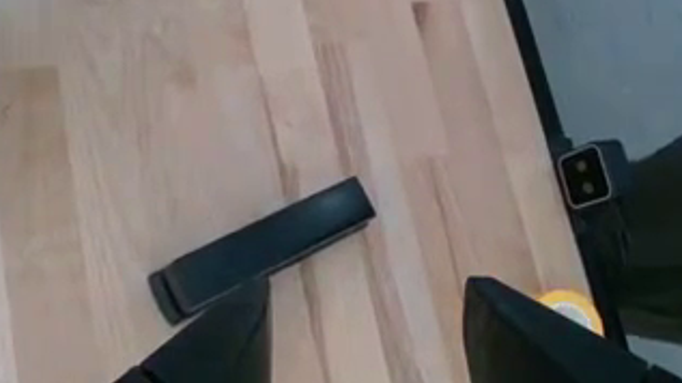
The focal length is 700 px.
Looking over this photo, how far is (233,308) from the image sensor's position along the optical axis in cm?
9.3

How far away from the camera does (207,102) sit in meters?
0.49

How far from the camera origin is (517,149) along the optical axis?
57.4cm

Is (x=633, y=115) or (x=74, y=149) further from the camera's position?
(x=633, y=115)

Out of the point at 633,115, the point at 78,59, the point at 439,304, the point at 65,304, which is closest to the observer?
the point at 65,304

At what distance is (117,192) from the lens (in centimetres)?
45.2

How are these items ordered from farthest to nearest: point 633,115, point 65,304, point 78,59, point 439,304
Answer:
point 633,115 > point 439,304 > point 78,59 > point 65,304

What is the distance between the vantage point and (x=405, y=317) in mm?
501

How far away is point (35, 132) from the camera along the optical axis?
444mm

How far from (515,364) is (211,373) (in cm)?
3.8

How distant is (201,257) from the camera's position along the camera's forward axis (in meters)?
0.41

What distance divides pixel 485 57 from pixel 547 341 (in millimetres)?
530

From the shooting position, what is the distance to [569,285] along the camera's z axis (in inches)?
21.91

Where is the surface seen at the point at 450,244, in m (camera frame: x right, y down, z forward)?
(0.081, 0.039, 0.530)

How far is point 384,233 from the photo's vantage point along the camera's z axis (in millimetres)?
513

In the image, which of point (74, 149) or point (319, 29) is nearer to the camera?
point (74, 149)

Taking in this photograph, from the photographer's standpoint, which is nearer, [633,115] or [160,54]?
[160,54]

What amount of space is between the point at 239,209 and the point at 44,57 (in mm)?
169

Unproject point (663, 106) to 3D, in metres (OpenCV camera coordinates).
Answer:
(0.851, -0.226, 1.884)

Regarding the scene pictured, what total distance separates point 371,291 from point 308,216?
8.7 cm

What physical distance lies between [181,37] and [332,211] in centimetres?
17.1

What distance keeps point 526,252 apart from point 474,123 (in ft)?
0.36

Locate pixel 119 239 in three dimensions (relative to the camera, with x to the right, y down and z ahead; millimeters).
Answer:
(-144, 31, 445)
